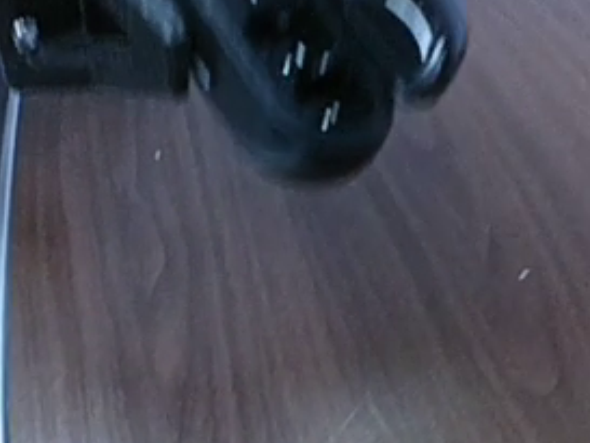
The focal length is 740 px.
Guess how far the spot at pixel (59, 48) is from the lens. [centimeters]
17 cm
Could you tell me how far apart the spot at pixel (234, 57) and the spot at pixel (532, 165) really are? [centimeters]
36 cm
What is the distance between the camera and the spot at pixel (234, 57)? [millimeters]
124 mm
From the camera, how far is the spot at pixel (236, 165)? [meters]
0.47 m
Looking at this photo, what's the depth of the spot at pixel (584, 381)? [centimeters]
34 cm
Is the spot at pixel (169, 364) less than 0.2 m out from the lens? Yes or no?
no
